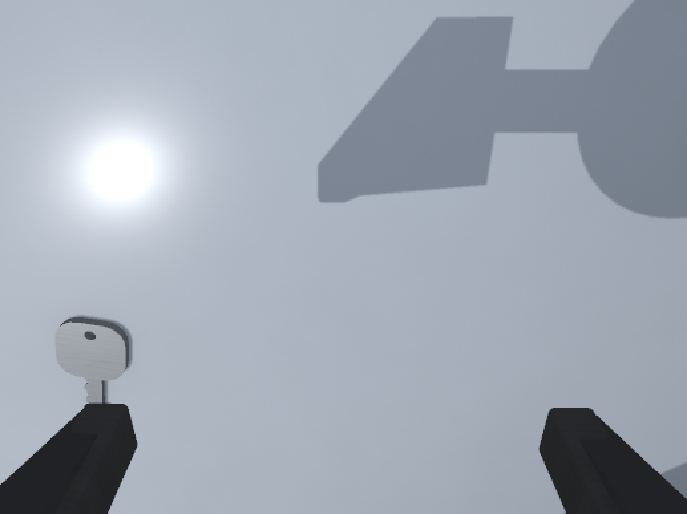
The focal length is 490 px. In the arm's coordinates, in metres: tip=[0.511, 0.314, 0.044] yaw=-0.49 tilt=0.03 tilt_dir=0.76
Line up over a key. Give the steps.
Key: pixel (92, 353)
Spot straight below the gripper: (335, 248)
Offset right in the image ~ -0.088 m
Offset up in the image ~ -0.041 m
Image right, in the arm's axes = (cos(yaw), sin(yaw)) = (cos(-0.49), sin(-0.49)) = (0.882, -0.471)
Image up, in the arm's axes = (-sin(yaw), cos(yaw)) = (0.471, 0.882)
Move = offset right * image right + offset up * image up = -0.088 * (0.882, -0.471) + (-0.041) * (0.471, 0.882) = (-0.097, 0.005) m
New position = tip + move = (0.511, 0.314) + (-0.097, 0.005) = (0.414, 0.319) m
Length of the move = sqrt((-0.097)**2 + 0.005**2) = 0.097 m
Lined up to begin with (within 0.02 m)? 0.097 >= 0.02, so no
